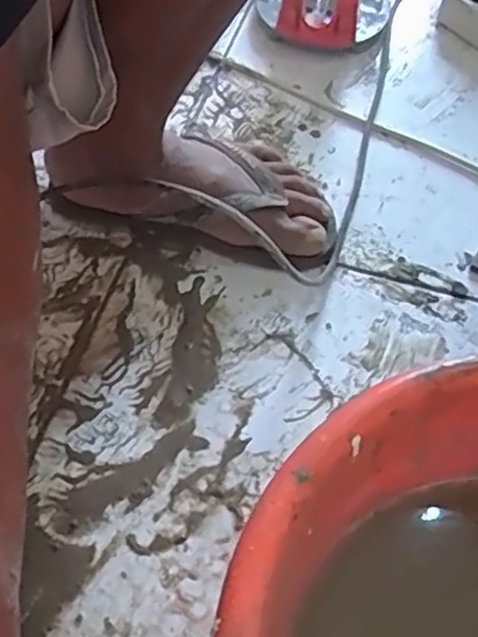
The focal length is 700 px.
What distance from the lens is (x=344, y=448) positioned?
0.29 metres

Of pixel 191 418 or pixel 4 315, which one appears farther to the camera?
pixel 191 418

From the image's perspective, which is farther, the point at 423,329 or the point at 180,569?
the point at 423,329

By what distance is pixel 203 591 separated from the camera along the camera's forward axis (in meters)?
0.44

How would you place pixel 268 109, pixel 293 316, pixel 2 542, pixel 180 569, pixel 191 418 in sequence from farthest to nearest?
pixel 268 109 > pixel 293 316 > pixel 191 418 > pixel 180 569 > pixel 2 542

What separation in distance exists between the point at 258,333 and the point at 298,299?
0.149ft

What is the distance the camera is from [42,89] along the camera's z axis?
13.66 inches

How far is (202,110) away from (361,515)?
460 millimetres

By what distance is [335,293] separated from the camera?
1.894 ft

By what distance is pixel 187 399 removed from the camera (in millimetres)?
514

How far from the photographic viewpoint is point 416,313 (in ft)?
1.86

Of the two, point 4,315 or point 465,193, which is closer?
point 4,315

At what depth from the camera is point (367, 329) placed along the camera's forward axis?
552 mm

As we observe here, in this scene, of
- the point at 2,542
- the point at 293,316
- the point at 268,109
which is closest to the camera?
the point at 2,542

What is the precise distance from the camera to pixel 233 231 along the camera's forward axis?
1.834ft

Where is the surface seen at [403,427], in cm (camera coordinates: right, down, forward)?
(7.4, 4.9, 31.2)

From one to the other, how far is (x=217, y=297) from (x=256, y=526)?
31.3cm

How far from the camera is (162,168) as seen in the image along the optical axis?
53.3 cm

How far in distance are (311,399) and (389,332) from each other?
0.09 metres

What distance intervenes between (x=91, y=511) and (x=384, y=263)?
312 mm

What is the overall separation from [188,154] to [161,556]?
301mm

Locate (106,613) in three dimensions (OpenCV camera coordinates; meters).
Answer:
(-0.080, 0.180, 0.430)

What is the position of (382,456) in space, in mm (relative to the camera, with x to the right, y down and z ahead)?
(67, 64, 325)
